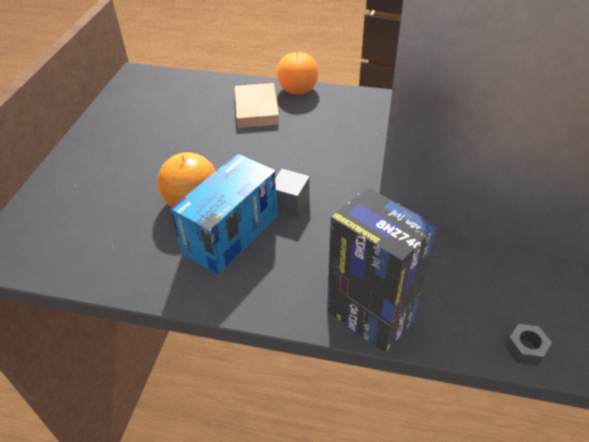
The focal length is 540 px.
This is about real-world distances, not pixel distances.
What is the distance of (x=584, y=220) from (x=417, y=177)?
0.670 feet

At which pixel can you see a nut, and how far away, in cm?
[532,337], 61.6 cm

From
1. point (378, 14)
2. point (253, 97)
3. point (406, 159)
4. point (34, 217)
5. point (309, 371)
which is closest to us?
point (406, 159)

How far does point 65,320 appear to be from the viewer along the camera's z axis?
999 millimetres

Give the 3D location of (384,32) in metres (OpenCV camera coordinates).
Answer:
(0.289, -0.607, 1.755)

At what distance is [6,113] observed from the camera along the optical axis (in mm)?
774

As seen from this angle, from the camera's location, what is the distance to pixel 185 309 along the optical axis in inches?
26.14

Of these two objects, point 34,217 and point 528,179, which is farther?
point 34,217

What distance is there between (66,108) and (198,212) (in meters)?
0.40

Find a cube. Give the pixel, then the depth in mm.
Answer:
(292, 192), 742 mm

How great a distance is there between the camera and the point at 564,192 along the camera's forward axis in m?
0.64

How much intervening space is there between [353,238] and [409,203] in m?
0.22

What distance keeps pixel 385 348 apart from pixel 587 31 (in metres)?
0.38

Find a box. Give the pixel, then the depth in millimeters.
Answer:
(225, 213), 658 millimeters

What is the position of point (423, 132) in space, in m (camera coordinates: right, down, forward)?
(0.152, -0.104, 0.640)

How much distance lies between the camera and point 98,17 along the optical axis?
964mm

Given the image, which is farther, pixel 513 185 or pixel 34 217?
pixel 34 217

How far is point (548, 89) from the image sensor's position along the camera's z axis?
55.7cm

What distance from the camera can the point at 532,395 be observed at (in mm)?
600

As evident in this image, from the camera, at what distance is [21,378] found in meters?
0.89
